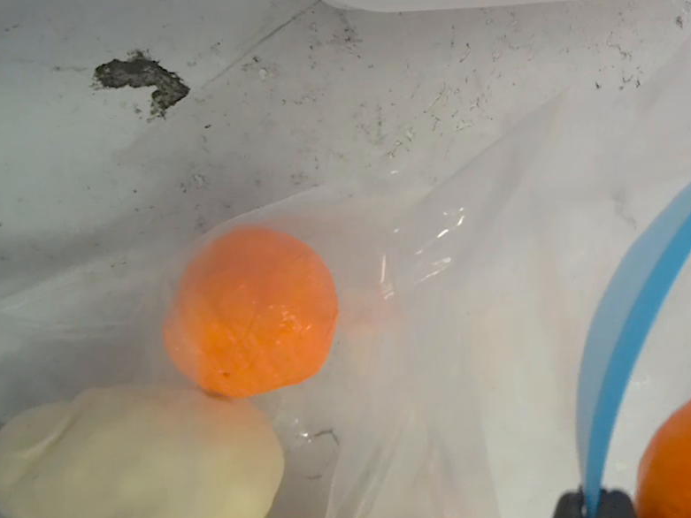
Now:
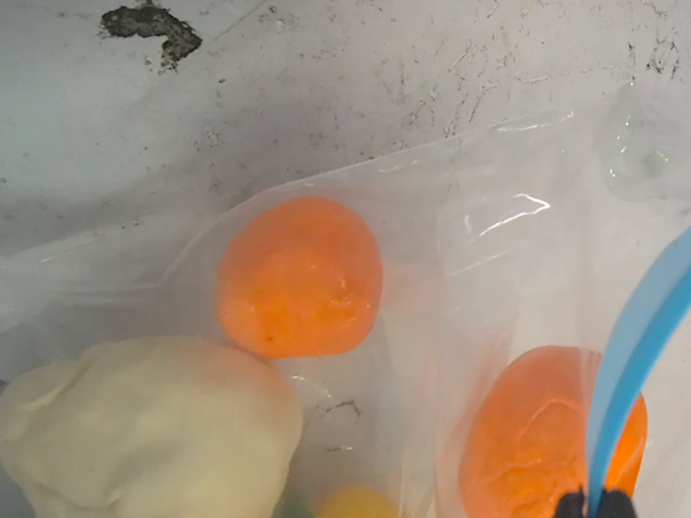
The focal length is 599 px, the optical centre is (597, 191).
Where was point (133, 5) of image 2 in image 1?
[124, 58]
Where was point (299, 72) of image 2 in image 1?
[281, 116]
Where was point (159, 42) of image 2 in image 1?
[149, 92]
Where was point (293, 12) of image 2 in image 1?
[275, 61]
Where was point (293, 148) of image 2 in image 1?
[275, 188]
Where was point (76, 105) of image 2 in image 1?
[69, 152]
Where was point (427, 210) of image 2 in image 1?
[404, 244]
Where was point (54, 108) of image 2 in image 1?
[48, 155]
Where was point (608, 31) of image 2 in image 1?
[575, 71]
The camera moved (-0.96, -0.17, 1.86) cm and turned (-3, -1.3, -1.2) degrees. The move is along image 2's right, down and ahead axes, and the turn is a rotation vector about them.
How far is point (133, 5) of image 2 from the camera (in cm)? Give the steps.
In image 1: (124, 58)
Lens distortion: small, but non-square pixels can throw off triangulation
Depth ~ 23.6 cm
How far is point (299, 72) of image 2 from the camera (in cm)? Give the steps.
In image 1: (281, 116)
Lens distortion: small, but non-square pixels can throw off triangulation
Depth ~ 26.7 cm
